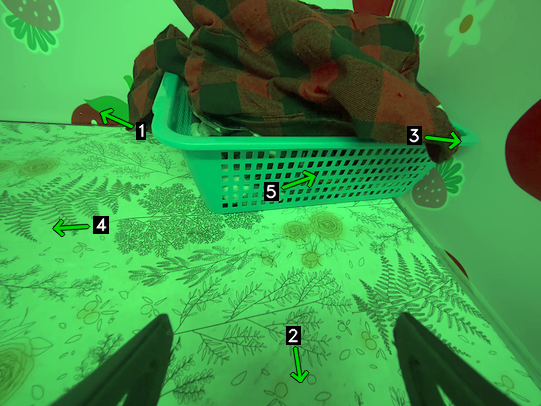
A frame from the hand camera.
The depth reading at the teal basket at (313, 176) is 0.25 m.
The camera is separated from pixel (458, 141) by 0.20 m.
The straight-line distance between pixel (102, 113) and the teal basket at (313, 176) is 0.40 m.
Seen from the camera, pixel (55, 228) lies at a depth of 0.24 m.
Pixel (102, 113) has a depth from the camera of 0.41 m.
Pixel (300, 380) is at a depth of 0.16 m.
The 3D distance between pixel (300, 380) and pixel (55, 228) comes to 0.26 m.
